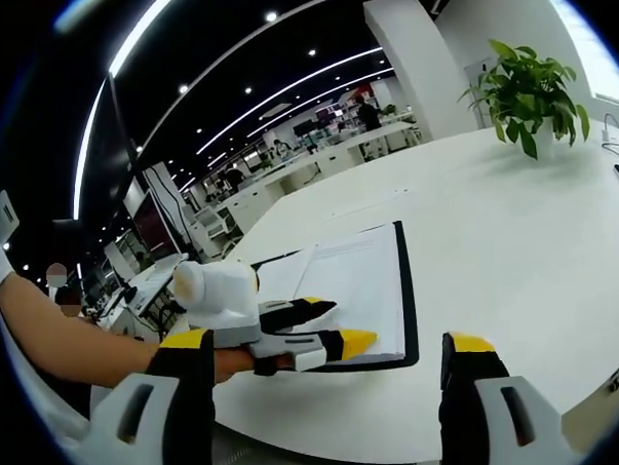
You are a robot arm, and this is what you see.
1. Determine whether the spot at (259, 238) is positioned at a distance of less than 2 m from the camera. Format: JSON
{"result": true}
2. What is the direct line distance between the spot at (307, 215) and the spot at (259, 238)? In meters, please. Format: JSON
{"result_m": 0.209}
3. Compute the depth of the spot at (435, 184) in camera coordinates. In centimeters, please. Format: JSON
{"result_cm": 50.7}
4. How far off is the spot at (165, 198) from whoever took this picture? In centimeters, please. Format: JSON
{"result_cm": 410.1}
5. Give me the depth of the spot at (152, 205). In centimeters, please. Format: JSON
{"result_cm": 55.4}
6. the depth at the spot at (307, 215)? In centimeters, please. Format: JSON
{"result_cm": 78.4}
